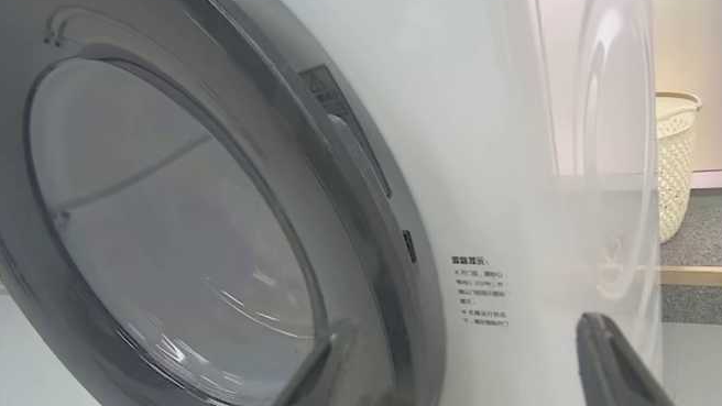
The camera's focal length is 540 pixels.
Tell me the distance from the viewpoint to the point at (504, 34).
257 mm from the camera.
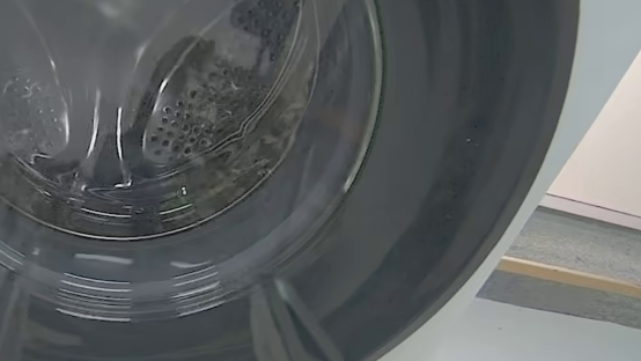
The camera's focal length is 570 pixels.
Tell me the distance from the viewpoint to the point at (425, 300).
429 mm from the camera.
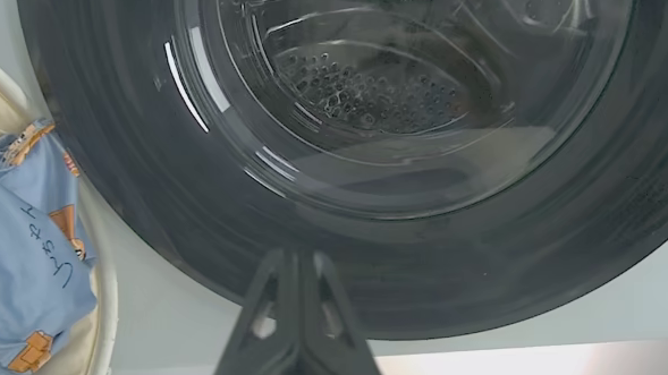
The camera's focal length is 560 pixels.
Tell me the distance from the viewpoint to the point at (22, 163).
374 mm from the camera.
